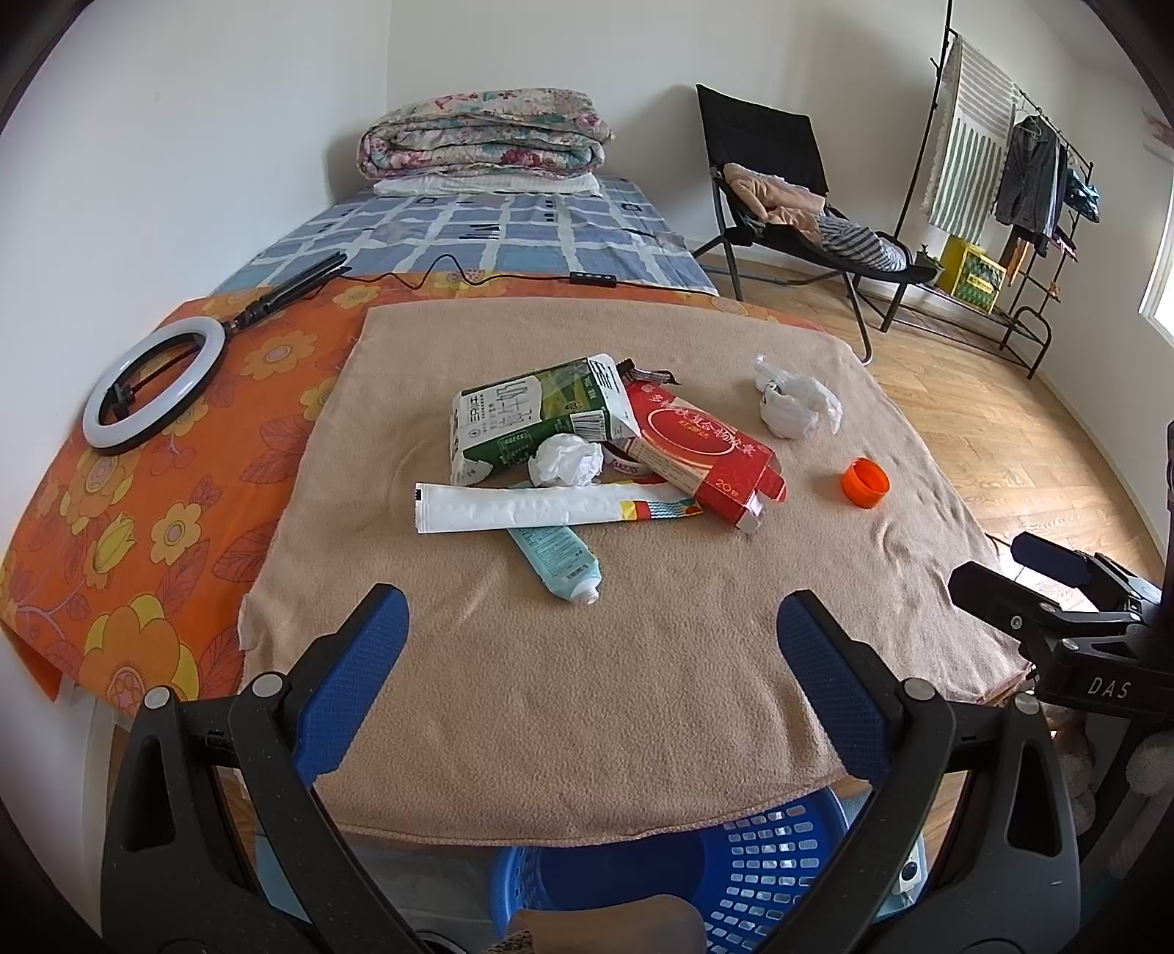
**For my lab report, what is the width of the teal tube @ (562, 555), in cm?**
3.6 centimeters, roughly.

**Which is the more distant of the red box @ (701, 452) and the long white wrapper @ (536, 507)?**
It would be the red box.

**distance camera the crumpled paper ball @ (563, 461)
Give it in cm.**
I'd estimate 28.3 centimeters.

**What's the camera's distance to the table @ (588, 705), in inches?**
The depth is 8.9 inches.

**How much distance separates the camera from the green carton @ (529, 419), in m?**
That's 0.317 meters.

